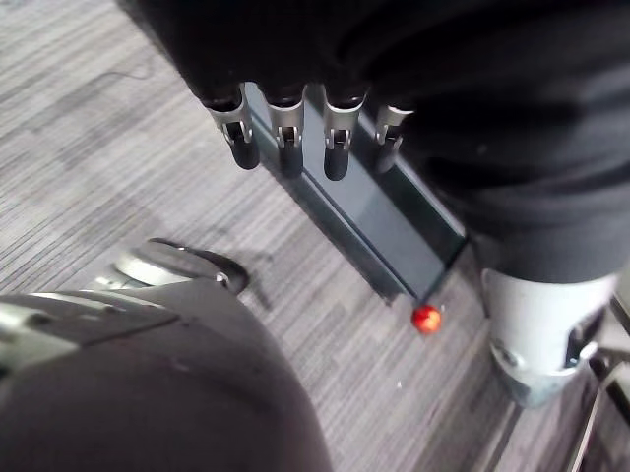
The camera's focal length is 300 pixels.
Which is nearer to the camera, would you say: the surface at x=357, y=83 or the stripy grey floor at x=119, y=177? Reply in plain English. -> I'd say the surface at x=357, y=83.
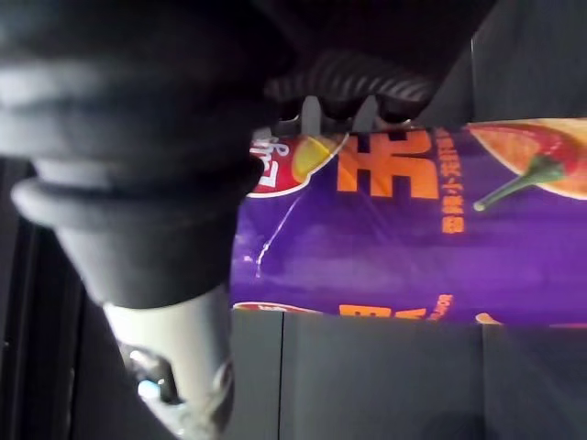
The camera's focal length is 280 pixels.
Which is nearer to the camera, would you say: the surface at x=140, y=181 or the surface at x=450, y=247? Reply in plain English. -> I'd say the surface at x=140, y=181.
